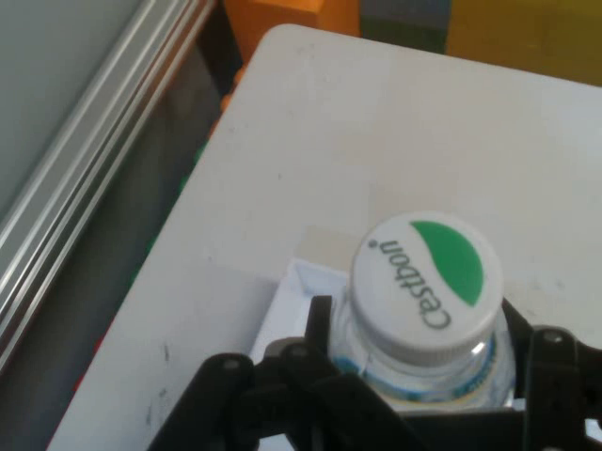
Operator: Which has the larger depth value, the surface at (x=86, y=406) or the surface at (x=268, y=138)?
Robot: The surface at (x=268, y=138)
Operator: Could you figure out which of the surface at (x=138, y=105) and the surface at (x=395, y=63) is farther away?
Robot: The surface at (x=138, y=105)
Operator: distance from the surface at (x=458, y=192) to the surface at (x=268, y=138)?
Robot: 203 millimetres
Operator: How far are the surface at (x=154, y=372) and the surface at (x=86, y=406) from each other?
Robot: 65 millimetres
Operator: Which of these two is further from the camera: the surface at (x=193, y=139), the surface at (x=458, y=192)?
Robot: The surface at (x=193, y=139)
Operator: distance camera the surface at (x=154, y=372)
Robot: 512 millimetres
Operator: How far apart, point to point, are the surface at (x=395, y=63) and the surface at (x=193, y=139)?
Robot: 440 millimetres
